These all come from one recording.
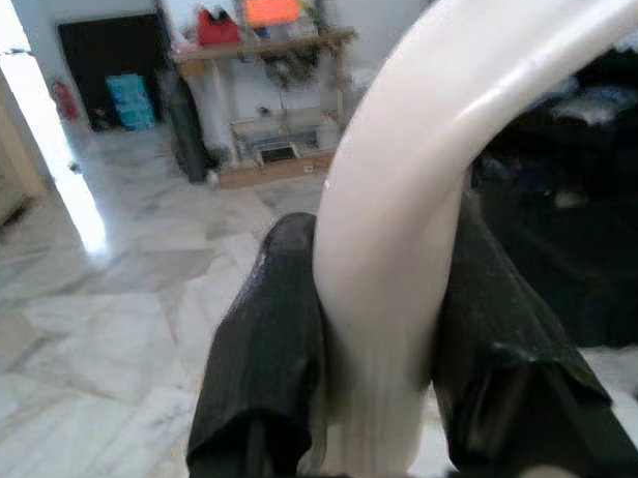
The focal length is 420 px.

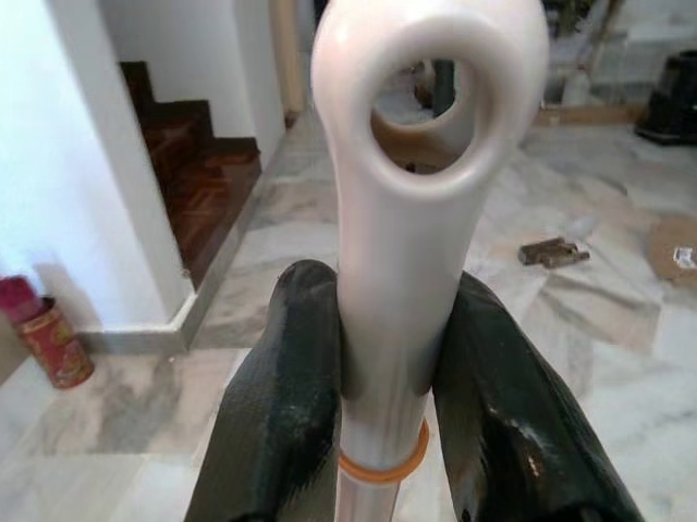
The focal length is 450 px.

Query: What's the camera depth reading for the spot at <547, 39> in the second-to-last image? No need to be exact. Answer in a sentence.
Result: The photo places the spot at <547, 39> in the second-to-last image at a depth of 0.08 meters.
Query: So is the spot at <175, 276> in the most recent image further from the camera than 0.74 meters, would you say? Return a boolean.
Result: true
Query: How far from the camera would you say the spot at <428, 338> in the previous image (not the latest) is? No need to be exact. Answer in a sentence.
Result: In camera coordinates, the spot at <428, 338> in the previous image (not the latest) has a depth of 0.07 meters.
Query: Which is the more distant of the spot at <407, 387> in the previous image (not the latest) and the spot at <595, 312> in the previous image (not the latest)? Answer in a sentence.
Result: In terms of distance to the camera, between the spot at <407, 387> in the previous image (not the latest) and the spot at <595, 312> in the previous image (not the latest) the larger belongs to the spot at <595, 312> in the previous image (not the latest).
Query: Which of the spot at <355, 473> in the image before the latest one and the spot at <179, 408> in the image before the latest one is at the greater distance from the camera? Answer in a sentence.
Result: Comparing the spot at <355, 473> in the image before the latest one with the spot at <179, 408> in the image before the latest one, the object at greater depth is the spot at <179, 408> in the image before the latest one.
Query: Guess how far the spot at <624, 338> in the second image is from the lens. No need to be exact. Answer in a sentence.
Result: Looking through the camera, the spot at <624, 338> in the second image is about 1.10 meters away.
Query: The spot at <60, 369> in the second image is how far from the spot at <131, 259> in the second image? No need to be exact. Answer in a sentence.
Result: Measured in 3D, the distance from the spot at <131, 259> in the second image to the spot at <60, 369> in the second image is 0.33 meters.
